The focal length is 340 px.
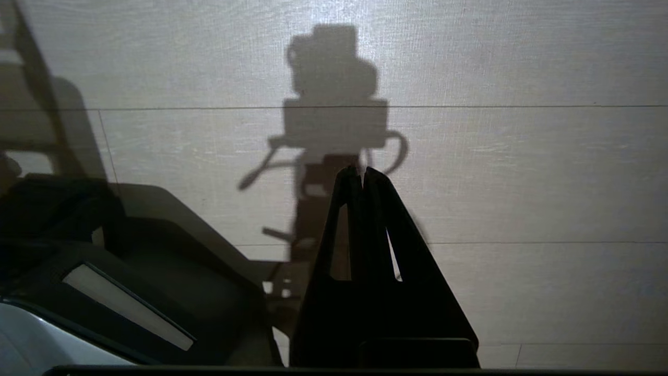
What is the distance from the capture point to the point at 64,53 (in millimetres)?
389

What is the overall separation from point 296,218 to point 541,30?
1.242 ft

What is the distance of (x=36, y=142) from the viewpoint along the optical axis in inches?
16.86

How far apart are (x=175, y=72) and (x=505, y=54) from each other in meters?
0.39

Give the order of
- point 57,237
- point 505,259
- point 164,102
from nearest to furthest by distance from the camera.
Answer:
point 57,237 → point 164,102 → point 505,259

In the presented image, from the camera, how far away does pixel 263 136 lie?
0.43 meters

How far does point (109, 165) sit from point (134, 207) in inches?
2.53

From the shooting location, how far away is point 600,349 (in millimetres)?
579

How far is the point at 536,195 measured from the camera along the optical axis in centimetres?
46.3

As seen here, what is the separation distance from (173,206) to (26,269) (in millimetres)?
215

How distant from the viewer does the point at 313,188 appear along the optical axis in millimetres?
457

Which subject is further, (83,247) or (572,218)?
(572,218)

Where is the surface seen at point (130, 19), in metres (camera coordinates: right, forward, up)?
(-0.231, 0.375, 0.189)

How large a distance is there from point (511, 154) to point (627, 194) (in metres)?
0.18

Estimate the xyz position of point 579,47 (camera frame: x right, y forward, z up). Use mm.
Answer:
(286, 389, 164)

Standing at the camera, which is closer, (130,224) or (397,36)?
(397,36)

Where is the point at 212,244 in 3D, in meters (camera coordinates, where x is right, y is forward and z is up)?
(-0.180, 0.489, -0.083)

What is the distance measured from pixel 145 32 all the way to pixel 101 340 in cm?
32.3

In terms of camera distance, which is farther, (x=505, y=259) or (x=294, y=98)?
(x=505, y=259)

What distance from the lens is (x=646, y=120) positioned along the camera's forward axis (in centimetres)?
42.3

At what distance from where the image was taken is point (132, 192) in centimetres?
45.7

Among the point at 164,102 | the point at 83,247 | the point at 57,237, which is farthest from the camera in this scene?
the point at 164,102

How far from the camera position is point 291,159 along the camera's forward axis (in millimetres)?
441
